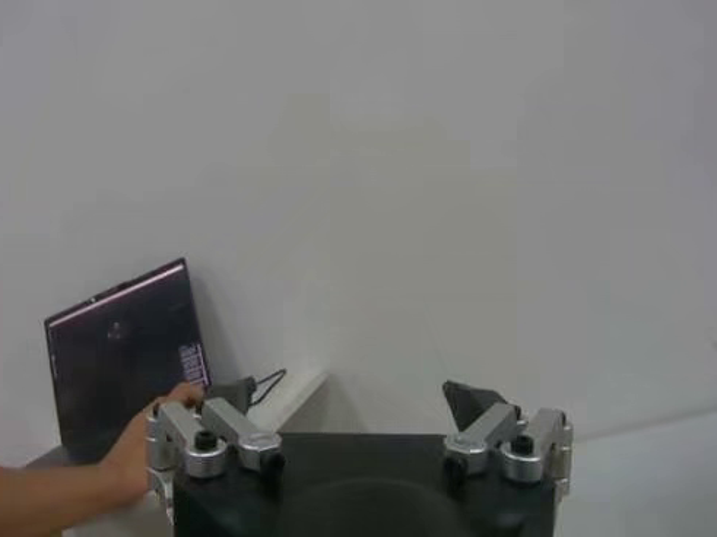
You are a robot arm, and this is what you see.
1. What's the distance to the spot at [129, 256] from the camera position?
~0.872m
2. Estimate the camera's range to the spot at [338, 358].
~0.782m
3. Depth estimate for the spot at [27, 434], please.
~1.027m
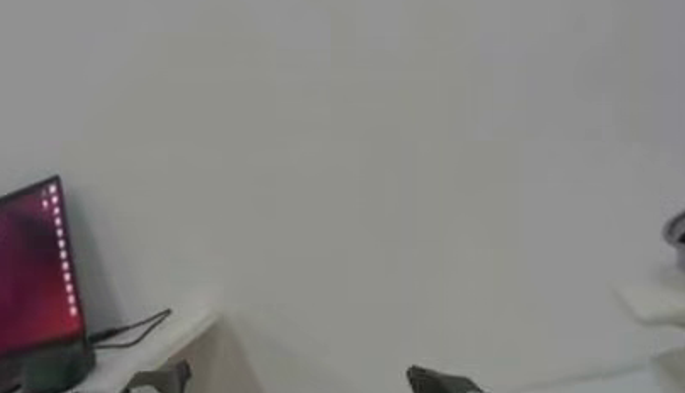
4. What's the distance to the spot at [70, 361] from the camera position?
~0.555m
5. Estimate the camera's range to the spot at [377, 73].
~0.715m
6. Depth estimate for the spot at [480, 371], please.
~0.732m
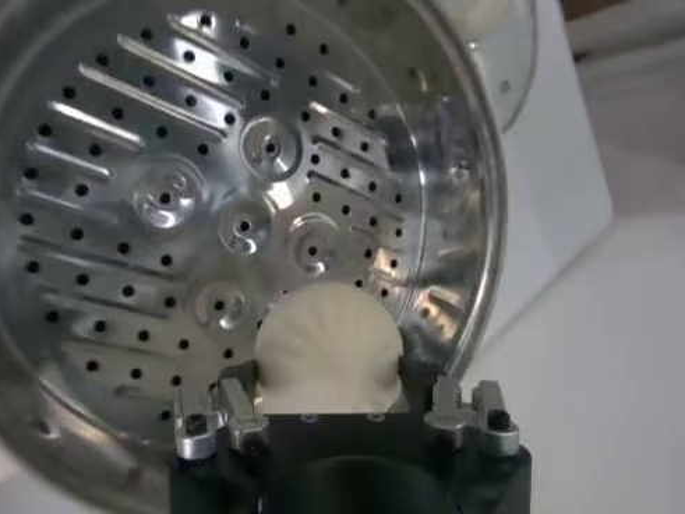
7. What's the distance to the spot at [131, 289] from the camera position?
~0.257m
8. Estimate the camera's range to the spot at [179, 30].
~0.254m
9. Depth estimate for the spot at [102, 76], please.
~0.236m
